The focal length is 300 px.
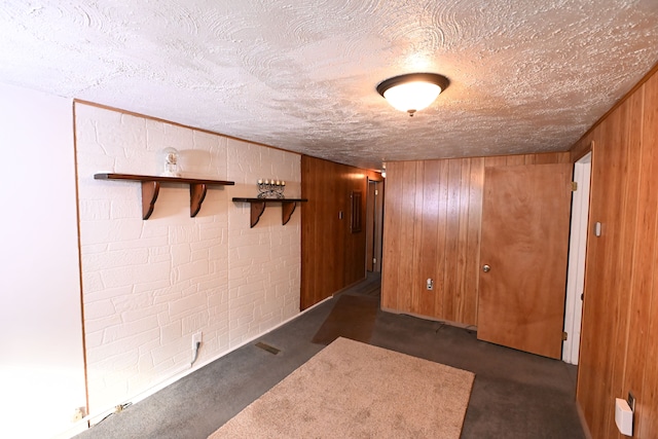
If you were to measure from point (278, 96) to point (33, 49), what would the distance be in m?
1.07

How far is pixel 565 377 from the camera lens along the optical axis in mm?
2820

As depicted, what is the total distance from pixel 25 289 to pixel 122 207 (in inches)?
28.2

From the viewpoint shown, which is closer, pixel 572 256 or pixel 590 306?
pixel 590 306

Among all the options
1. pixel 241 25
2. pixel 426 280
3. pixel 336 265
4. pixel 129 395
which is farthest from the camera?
pixel 336 265

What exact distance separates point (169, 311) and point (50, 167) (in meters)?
1.33

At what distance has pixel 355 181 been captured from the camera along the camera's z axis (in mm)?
5500

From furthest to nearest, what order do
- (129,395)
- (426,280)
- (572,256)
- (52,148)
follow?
(426,280)
(572,256)
(129,395)
(52,148)

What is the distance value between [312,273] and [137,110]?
9.54 ft

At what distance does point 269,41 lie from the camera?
3.83ft

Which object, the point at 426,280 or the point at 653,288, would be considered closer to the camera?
the point at 653,288

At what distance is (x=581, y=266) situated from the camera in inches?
119

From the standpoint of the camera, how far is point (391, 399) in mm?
2414

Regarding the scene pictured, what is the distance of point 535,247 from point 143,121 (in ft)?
12.7

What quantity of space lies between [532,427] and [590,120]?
87.1 inches

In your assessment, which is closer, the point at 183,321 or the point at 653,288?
the point at 653,288

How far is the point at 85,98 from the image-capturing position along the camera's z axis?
6.30 ft

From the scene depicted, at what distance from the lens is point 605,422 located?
1756 millimetres

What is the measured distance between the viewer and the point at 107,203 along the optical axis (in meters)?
2.13

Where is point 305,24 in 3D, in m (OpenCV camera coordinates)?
(-0.08, -0.68, 1.05)

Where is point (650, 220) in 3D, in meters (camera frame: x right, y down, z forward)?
(1.38, 0.00, 1.30)

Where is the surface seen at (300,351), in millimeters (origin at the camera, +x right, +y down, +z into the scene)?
(-296, 1376, 3180)

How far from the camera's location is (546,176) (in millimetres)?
3143
